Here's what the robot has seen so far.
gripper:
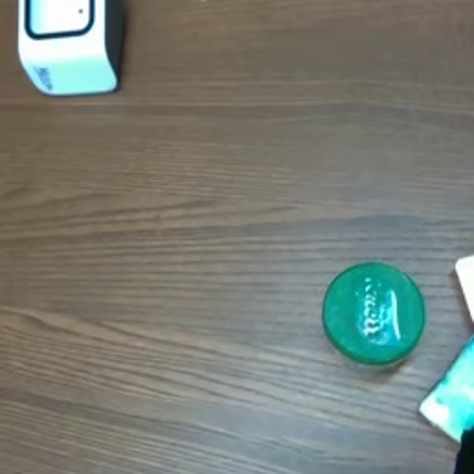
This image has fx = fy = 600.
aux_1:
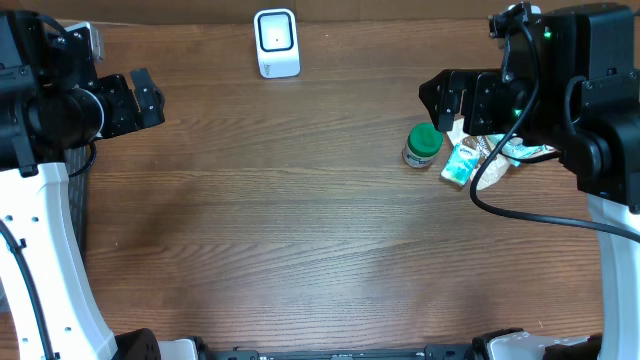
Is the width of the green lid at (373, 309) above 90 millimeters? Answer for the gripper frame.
no

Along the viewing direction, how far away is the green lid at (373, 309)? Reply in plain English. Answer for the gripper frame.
About 387 millimeters.

